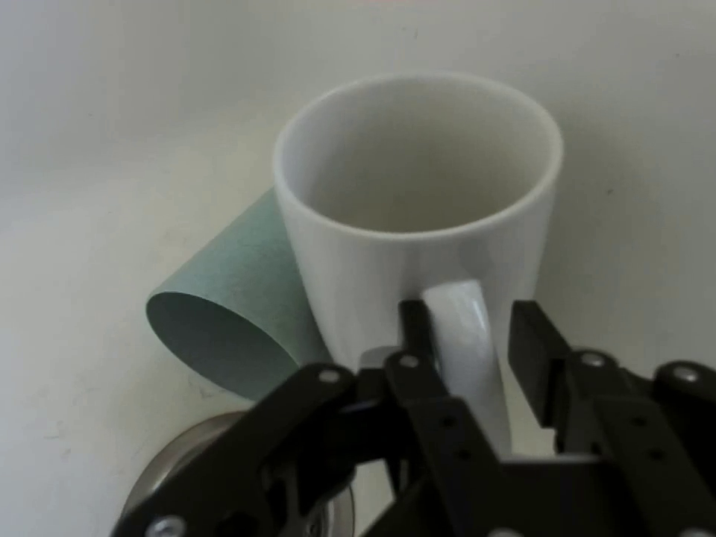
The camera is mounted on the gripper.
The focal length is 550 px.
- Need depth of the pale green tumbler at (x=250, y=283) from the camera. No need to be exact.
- It's about 0.22 metres away.
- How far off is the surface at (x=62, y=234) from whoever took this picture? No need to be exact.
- The camera is 0.36 metres from the surface at (x=62, y=234).
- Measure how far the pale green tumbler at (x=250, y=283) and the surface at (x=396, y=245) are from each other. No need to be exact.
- I'd say 0.09 metres.
